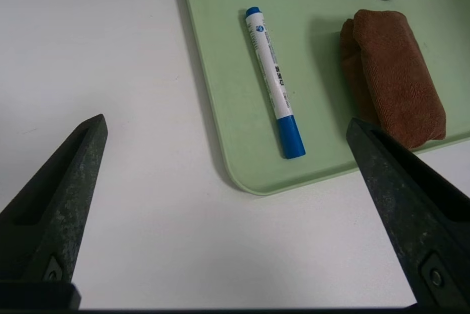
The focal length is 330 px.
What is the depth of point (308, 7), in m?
0.333
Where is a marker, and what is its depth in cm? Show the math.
Position in the image: (289, 133)
Edge pixels: (249, 8), (296, 157)
Span in the image = sqrt((296 - 249)^2 + (157 - 8)^2) = 156 px
Real span ≈ 14.3 cm
Depth = focal length * real span / span in the image = 330 * 14.3 / 156 = 30.2 cm
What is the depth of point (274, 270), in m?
0.284
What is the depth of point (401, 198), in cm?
9.0
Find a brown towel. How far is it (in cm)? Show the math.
Position in the image: (387, 75)
Edge pixels: (360, 10), (415, 147)
Span in the image = sqrt((415 - 360)^2 + (147 - 10)^2) = 148 px
Real span ≈ 13.2 cm
Depth = focal length * real span / span in the image = 330 * 13.2 / 148 = 29.4 cm
